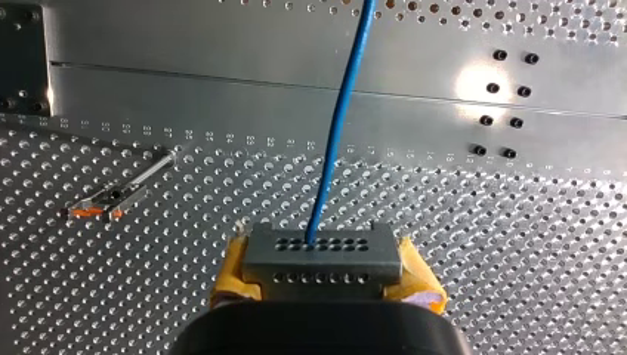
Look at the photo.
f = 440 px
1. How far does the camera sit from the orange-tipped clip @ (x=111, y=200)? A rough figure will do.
around 12 inches
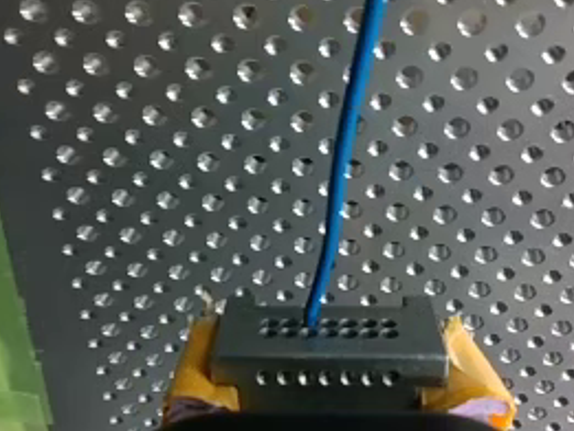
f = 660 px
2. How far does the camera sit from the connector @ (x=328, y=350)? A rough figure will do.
around 5 inches
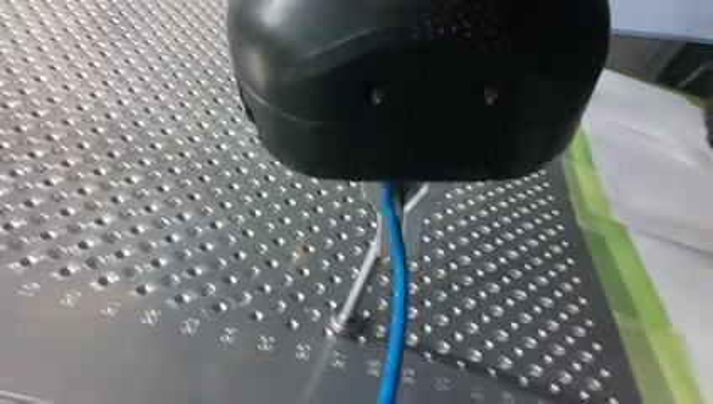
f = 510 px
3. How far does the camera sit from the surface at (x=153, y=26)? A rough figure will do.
around 19 inches
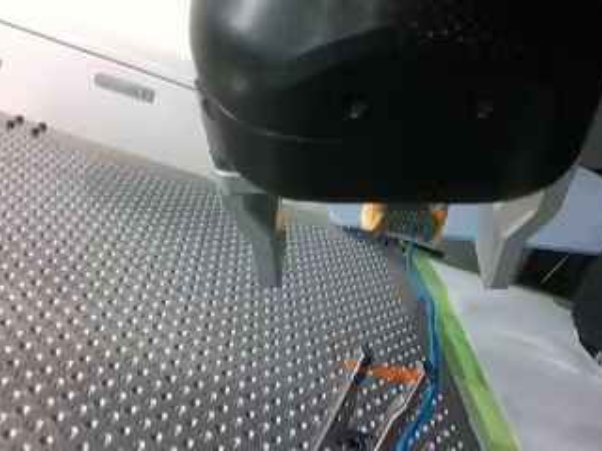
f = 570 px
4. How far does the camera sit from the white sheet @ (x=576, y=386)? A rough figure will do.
around 27 inches
